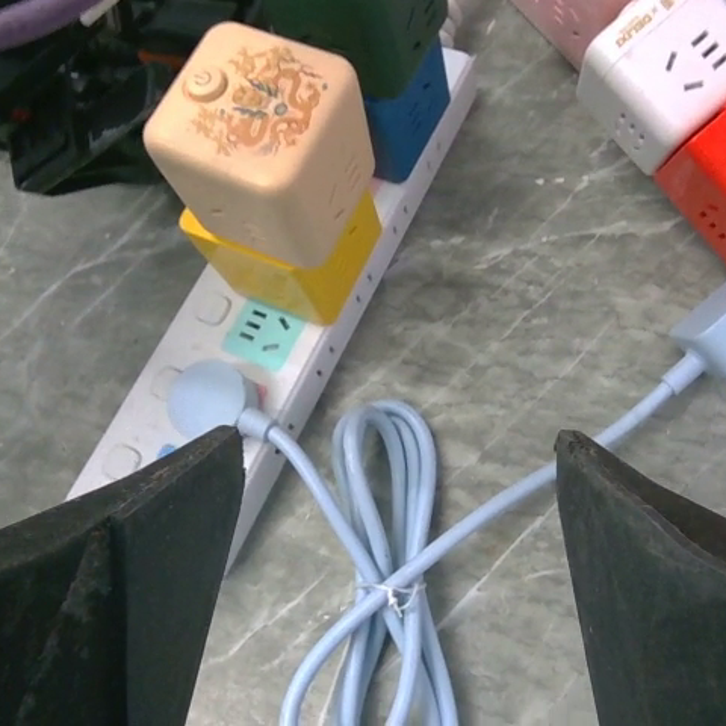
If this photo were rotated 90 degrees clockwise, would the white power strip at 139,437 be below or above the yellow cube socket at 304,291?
above

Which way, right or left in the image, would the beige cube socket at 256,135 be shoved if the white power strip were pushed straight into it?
right

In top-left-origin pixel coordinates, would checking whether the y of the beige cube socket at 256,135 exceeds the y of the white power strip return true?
no

